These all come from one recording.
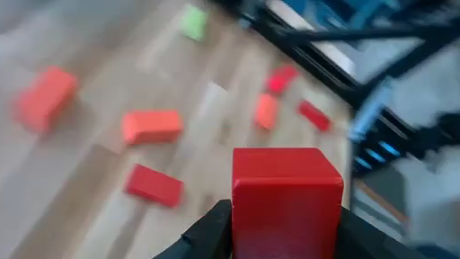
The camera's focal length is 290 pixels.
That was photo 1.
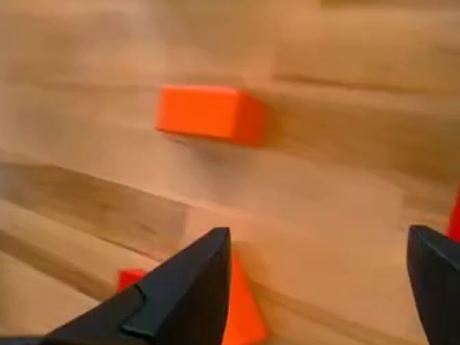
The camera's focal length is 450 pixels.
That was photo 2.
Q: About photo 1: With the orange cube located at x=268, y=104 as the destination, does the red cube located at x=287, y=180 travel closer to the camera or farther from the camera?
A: Farther.
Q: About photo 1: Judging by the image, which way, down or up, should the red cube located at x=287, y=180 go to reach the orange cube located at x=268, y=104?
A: Up.
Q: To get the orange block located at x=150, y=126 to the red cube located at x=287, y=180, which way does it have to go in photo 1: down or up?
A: Down.
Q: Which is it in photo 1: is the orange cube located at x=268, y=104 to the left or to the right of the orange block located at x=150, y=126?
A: Right.
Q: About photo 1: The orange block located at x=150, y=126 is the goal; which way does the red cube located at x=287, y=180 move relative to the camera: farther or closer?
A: Farther.
